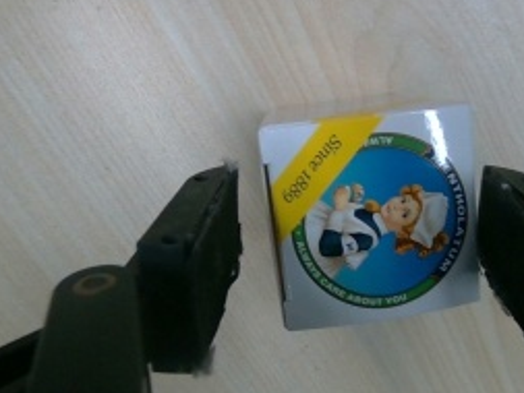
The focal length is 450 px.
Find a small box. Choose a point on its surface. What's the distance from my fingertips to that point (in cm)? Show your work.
Where the fingertips would meet: at (353, 193), depth: about 11.2 cm
Small box: at (369, 160), depth: about 10.5 cm
Forward = object depth - fingertip depth = 10.5 - 11.2 = -0.7 cm
Right of the fingertips: about 0.3 cm
Down from the fingertips: about -0.8 cm
Total distance = sqrt(forward^2 + right^2 + down^2) = sqrt((-0.7)^2 + 0.3^2 + (-0.8)^2) = 1.1 cm
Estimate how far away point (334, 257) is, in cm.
10.8
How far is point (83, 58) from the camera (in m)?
0.14
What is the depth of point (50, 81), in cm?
14.6
